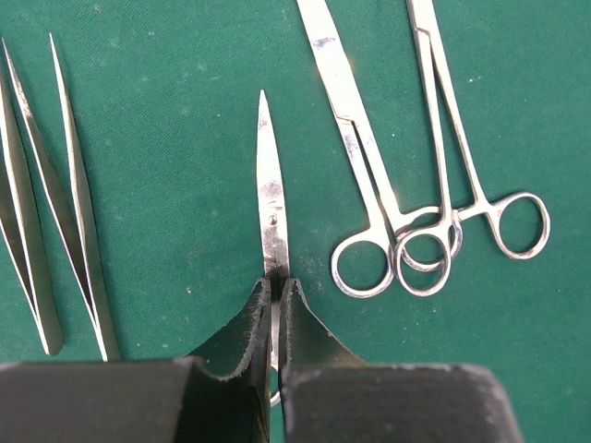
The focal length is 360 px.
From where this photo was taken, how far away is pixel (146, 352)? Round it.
It's roughly 6 in from the lens.

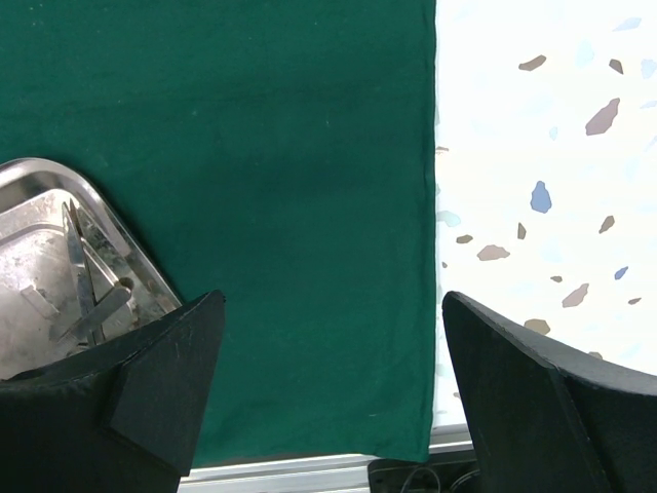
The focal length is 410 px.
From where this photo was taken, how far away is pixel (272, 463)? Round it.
It's roughly 14 in from the lens.

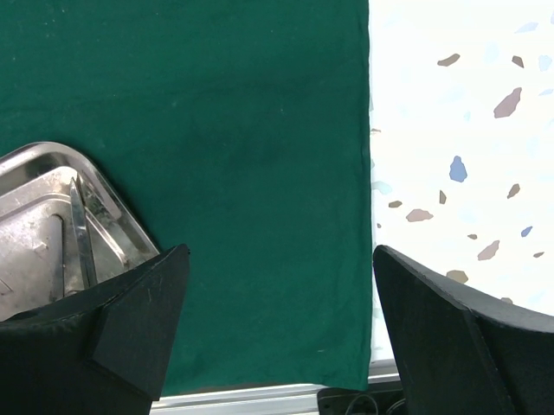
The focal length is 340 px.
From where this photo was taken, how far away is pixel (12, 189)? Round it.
It's roughly 10 in from the lens.

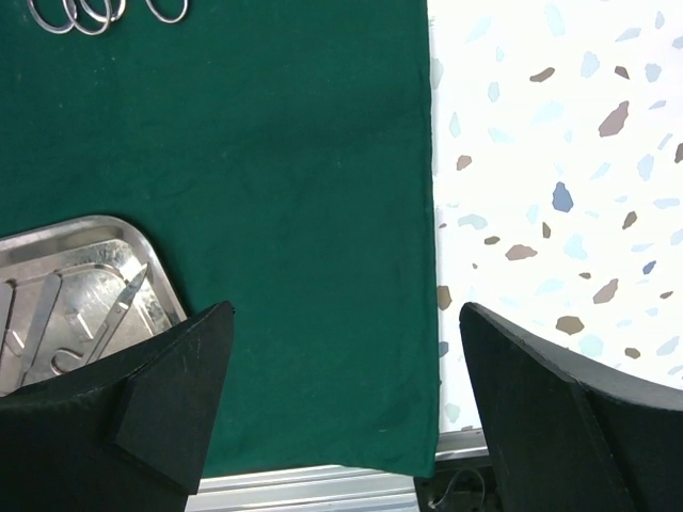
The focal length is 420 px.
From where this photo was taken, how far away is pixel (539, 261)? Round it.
It's roughly 12 in from the lens.

